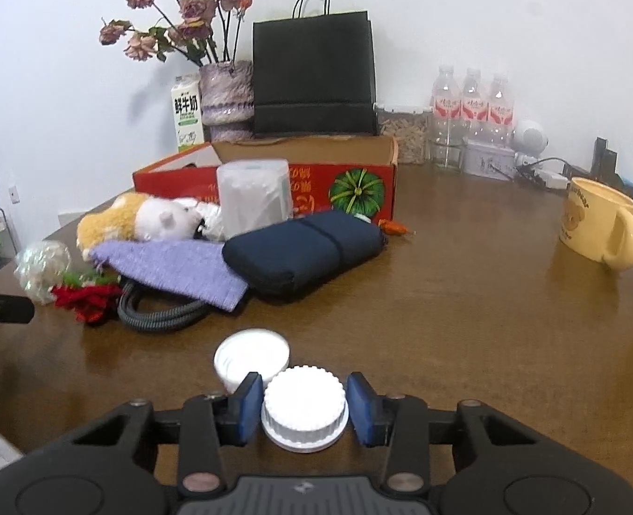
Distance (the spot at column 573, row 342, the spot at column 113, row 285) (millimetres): 352
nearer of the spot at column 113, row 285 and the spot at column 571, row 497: spot at column 571, row 497
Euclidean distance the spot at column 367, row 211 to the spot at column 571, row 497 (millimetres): 342
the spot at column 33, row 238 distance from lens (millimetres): 1278
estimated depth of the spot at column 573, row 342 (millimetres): 198
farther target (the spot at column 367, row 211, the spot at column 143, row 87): spot at column 143, row 87
